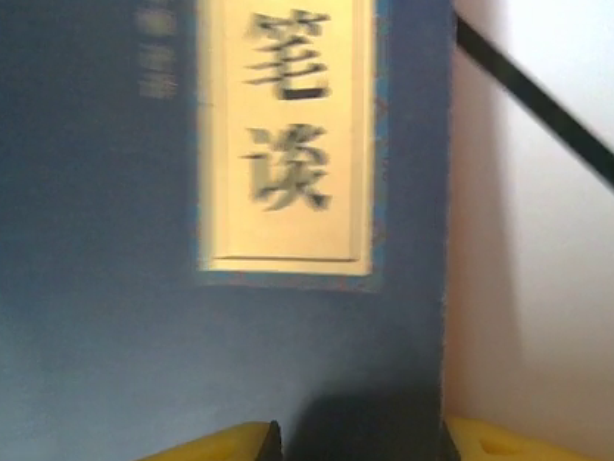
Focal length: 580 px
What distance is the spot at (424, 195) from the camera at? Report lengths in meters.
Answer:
0.085 meters
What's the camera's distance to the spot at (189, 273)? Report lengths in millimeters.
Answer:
103 millimeters
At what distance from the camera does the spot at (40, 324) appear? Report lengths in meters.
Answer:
0.116 meters
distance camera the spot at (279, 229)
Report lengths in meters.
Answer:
0.096 meters
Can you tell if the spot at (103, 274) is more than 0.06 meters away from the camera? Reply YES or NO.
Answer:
YES
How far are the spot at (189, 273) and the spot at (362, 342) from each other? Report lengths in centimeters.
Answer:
3.4 centimeters
